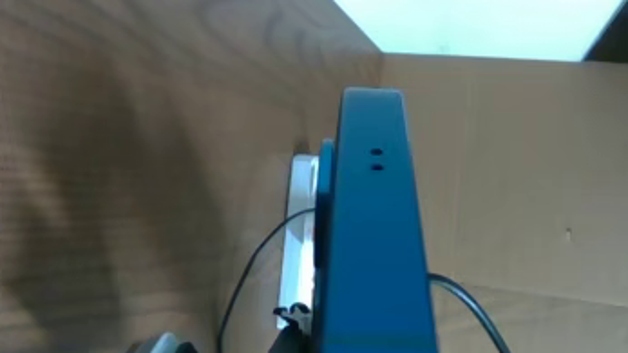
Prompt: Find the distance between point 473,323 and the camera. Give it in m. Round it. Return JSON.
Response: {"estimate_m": 1.02}

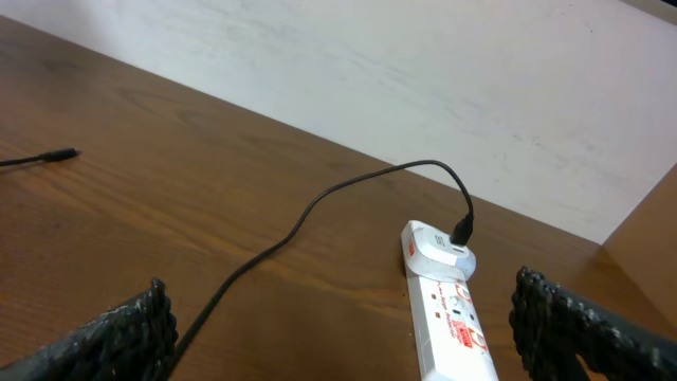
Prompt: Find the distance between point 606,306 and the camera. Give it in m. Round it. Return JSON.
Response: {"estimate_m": 0.47}

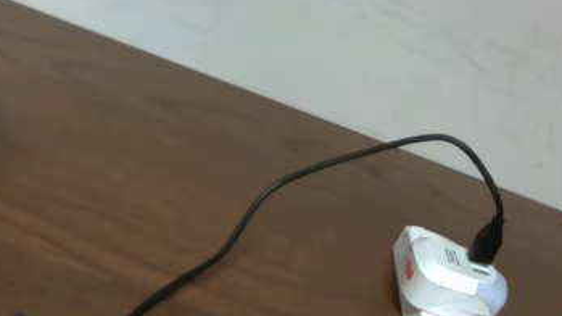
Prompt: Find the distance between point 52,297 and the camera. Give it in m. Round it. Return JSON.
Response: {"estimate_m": 0.29}

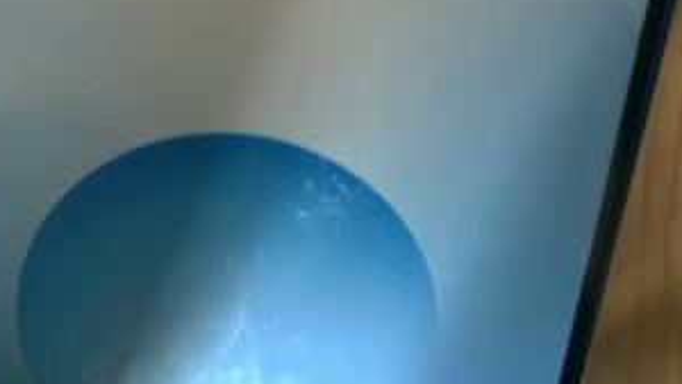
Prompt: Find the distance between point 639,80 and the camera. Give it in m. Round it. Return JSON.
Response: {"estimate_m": 0.07}

